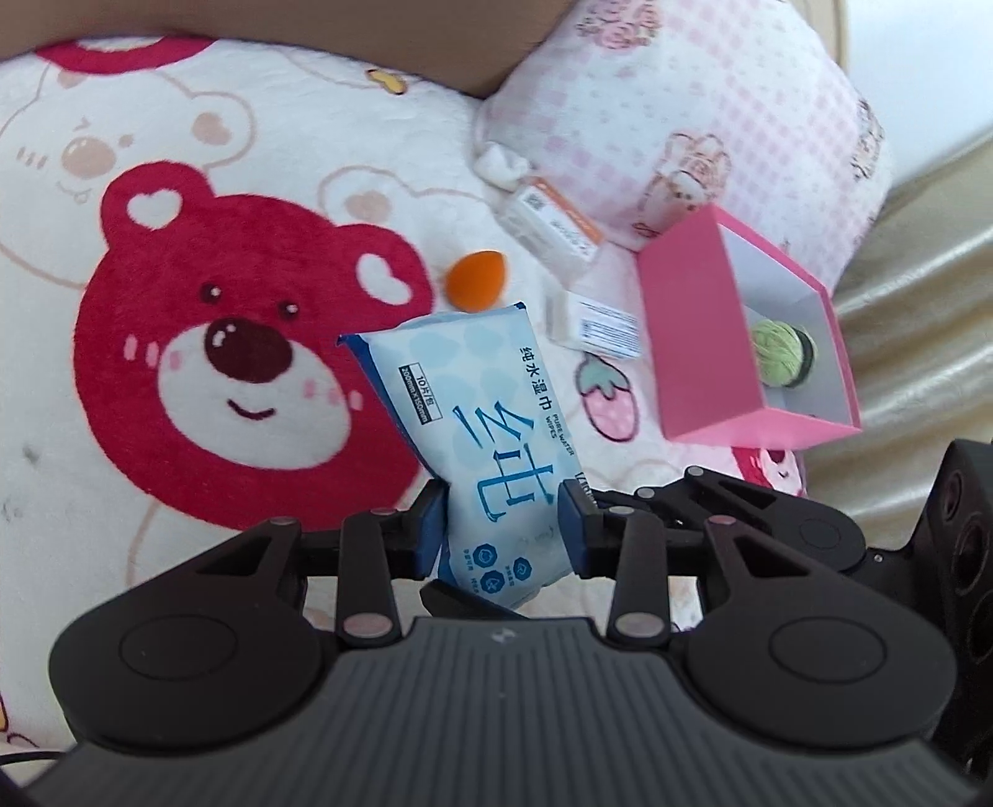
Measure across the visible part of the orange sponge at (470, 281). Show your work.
Real size: about 4.5 cm
Endpoints: (443, 281), (507, 281)
Size in pixels = 507 - 443 = 64 px
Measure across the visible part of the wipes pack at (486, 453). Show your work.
Real size: about 10.5 cm
Endpoints: (430, 315), (542, 587)
Size in pixels = sqrt((542 - 430)^2 + (587 - 315)^2) = 294 px
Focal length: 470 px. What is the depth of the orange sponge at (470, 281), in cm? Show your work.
Depth = focal length * real size / size in pixels = 470 * 4.5 / 64 = 33.0 cm
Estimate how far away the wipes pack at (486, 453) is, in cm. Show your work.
Depth = focal length * real size / size in pixels = 470 * 10.5 / 294 = 16.8 cm
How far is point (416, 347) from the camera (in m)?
0.159
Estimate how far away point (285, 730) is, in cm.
3.8
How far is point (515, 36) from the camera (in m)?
0.334
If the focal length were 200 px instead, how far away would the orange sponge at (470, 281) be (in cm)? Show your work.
Depth = focal length * real size / size in pixels = 200 * 4.5 / 64 = 14.1 cm
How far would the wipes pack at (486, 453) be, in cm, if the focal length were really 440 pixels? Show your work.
Depth = focal length * real size / size in pixels = 440 * 10.5 / 294 = 15.7 cm
